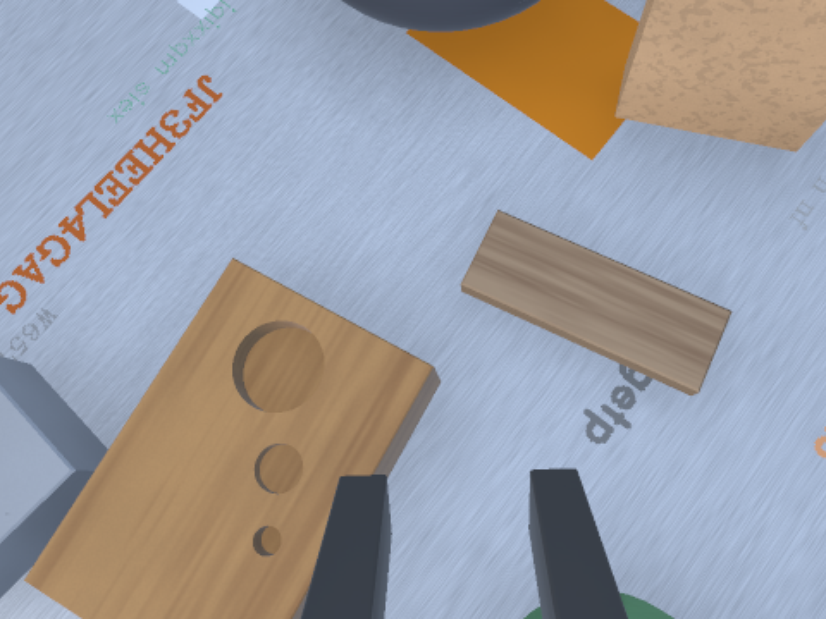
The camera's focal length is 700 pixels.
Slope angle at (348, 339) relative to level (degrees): 0 deg
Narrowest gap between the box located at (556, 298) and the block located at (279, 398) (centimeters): 3.1 cm
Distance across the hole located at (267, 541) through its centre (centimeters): 0.8 cm
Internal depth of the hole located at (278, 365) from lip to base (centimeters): 1.0 cm
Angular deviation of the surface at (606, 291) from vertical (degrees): 90 deg
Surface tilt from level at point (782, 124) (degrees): 90 deg
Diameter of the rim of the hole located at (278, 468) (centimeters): 1.4 cm
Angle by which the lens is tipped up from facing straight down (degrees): 15 deg
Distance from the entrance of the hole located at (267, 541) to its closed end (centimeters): 0.8 cm
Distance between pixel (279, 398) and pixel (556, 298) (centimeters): 9.6 cm
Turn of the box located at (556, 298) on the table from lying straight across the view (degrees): 27 deg
